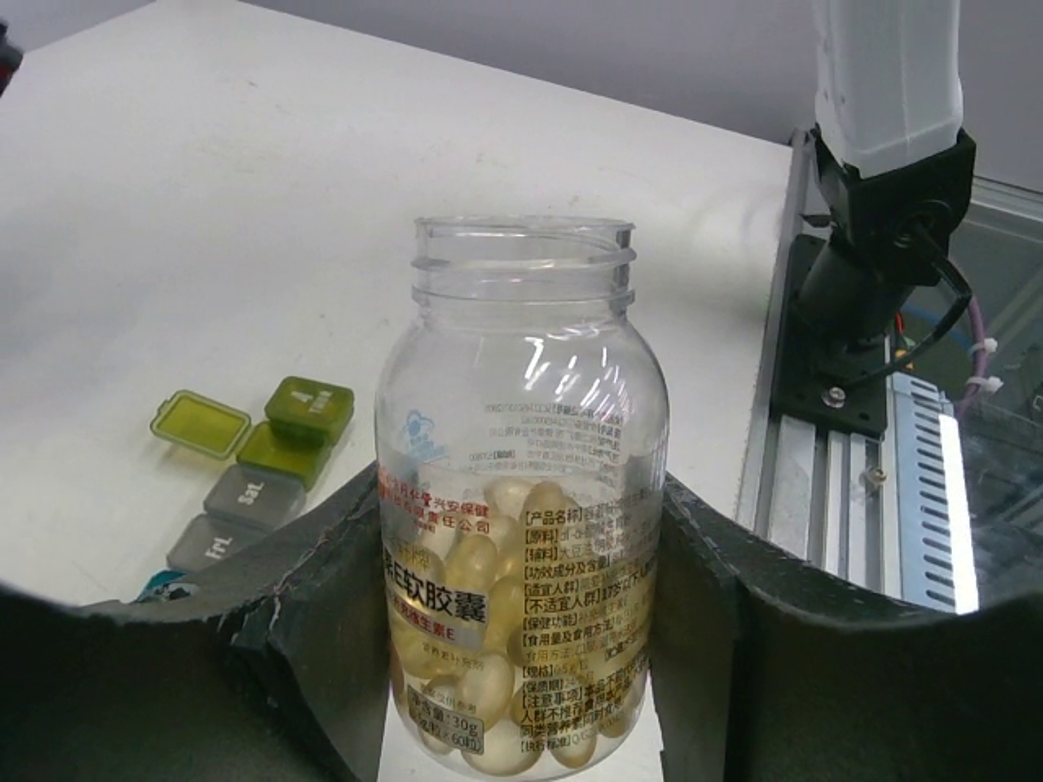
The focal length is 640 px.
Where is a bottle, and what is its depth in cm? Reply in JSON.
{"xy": [523, 411], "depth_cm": 9.3}
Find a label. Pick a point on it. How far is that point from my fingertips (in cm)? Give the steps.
Where the fingertips would meet: at (522, 475), depth ≈ 14.9 cm
Label: at (453, 729), depth ≈ 10.4 cm
Forward = object depth - fingertip depth = 10.4 - 14.9 = -4.5 cm
Right of the fingertips ≈ -1.1 cm
Down from the fingertips ≈ 3.7 cm
Total distance = sqrt(forward^2 + right^2 + down^2) = sqrt((-4.5)^2 + (-1.1)^2 + 3.7^2) = 5.9 cm
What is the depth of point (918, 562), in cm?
33.9
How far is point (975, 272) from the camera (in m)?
0.64
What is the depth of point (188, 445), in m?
0.31
